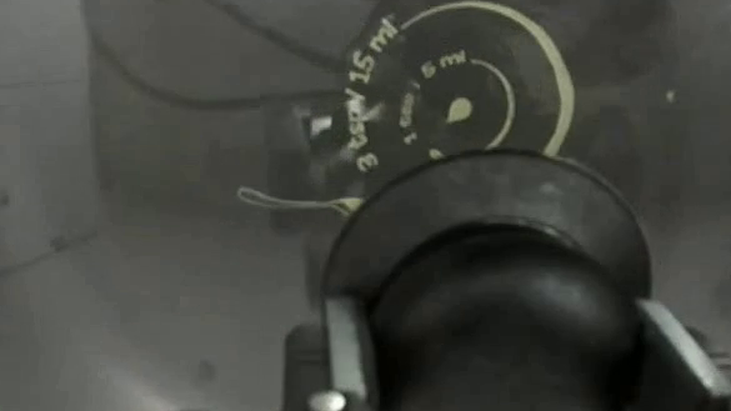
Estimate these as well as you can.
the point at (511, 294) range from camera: 14.9 cm.
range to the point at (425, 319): 15.0 cm.
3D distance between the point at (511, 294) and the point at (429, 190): 2.6 cm.
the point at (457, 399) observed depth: 15.2 cm.
